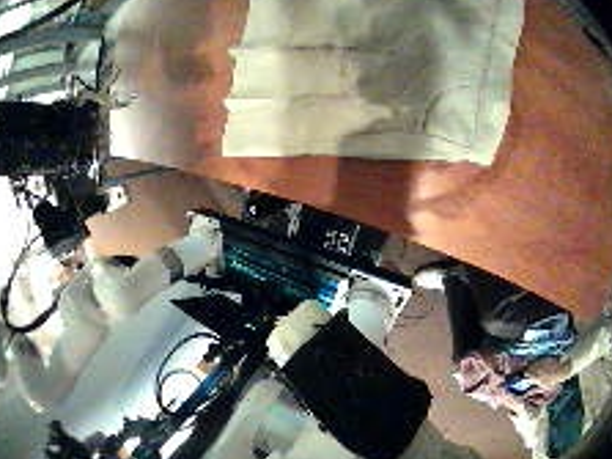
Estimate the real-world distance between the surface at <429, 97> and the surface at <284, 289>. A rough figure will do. 47 cm
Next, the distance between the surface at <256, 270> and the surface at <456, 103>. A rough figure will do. 51 cm
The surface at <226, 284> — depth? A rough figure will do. 58 cm
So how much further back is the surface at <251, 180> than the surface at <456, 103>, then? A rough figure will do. 18 cm
